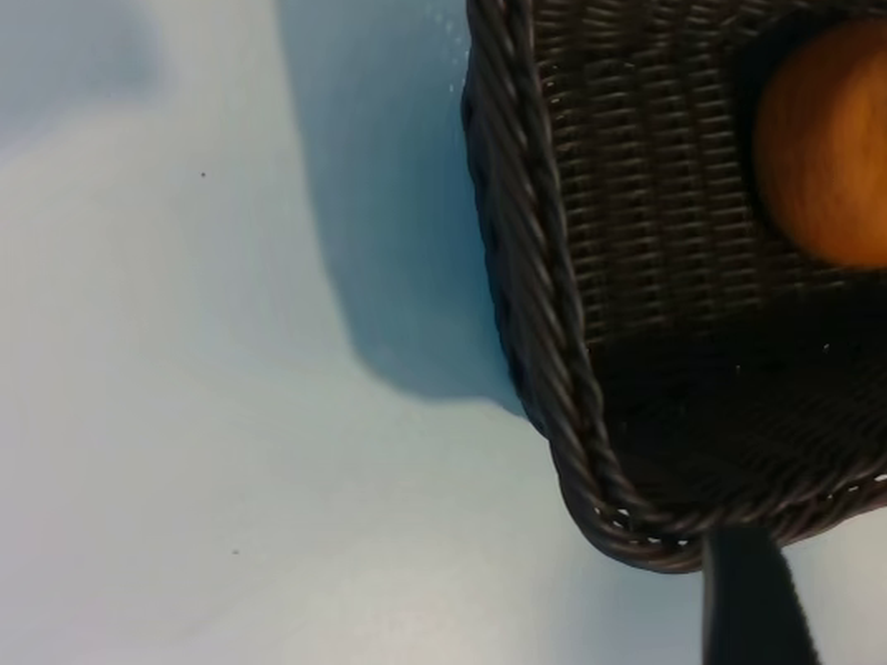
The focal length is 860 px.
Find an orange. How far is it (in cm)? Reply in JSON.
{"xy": [876, 143], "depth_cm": 18.9}
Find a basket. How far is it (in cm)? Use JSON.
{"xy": [522, 285], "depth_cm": 15.3}
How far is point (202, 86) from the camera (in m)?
0.172
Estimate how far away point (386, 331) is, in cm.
18.9
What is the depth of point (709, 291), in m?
0.207
